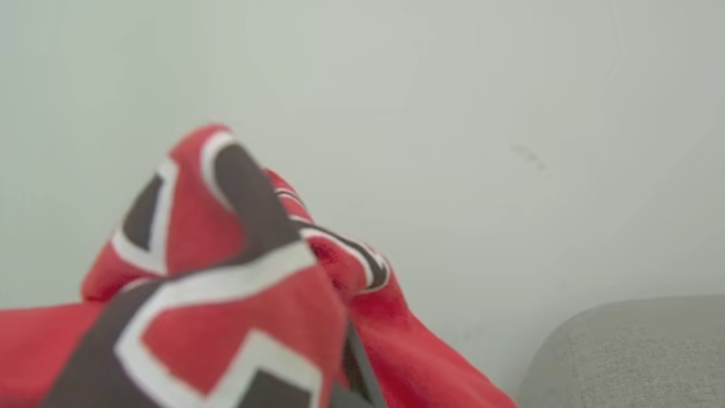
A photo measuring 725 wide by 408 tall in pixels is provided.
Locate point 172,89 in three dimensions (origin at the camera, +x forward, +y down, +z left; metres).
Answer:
(0.639, -0.134, 0.224)

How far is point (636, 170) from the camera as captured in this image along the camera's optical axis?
579 mm

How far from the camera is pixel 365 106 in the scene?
0.607 metres

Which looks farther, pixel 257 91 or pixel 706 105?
pixel 257 91

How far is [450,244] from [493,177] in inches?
3.54

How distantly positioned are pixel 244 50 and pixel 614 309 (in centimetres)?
45.5

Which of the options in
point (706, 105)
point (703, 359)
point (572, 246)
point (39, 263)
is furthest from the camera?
point (39, 263)

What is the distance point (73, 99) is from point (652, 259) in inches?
27.59

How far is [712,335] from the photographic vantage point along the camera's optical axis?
40.2cm

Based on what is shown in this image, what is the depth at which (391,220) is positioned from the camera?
644 millimetres

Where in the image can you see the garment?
(203,363)

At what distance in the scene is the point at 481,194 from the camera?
0.616 metres

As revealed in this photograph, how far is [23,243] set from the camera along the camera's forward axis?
29.89 inches

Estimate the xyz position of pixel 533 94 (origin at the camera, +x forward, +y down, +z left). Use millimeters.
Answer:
(573, -106, -167)

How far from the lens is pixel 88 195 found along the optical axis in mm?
710

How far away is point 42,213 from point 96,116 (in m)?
0.184

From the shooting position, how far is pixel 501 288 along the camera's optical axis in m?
0.648
